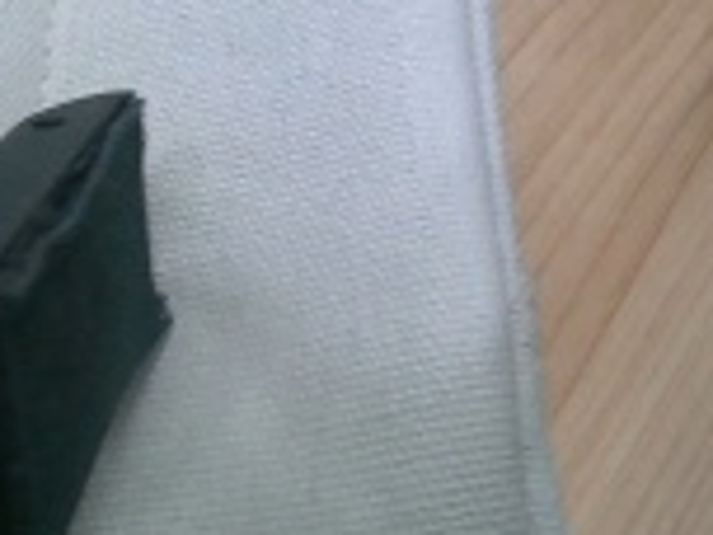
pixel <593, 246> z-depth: 16 centimetres
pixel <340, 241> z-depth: 14 centimetres
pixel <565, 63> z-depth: 18 centimetres
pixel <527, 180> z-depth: 16 centimetres
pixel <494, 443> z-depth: 13 centimetres
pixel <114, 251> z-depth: 10 centimetres
